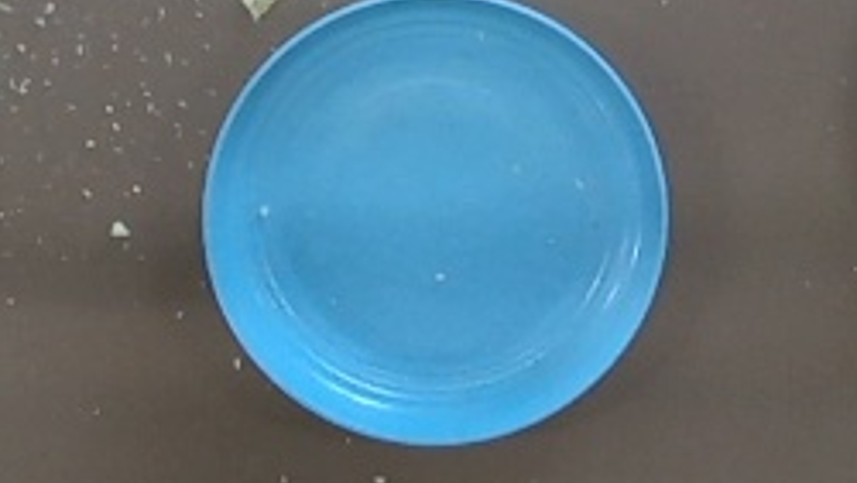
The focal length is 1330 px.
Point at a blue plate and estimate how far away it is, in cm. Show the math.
Position in the image: (437, 203)
Edges: (274, 380), (599, 55)
Apparent span = sqrt((599 - 274)^2 + (380 - 55)^2) = 460 px
True span: about 19.8 cm
Distance = focal length * true span / apparent span = 1330 * 19.8 / 460 = 57.2 cm
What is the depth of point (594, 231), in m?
0.580
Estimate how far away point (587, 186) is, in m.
0.577
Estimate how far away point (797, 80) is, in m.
0.583
